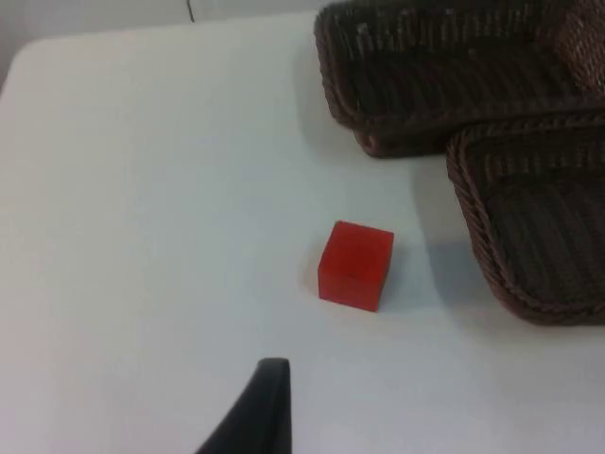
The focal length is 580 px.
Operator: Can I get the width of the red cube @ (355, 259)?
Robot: about 5 cm
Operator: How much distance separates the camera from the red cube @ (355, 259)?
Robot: about 43 cm
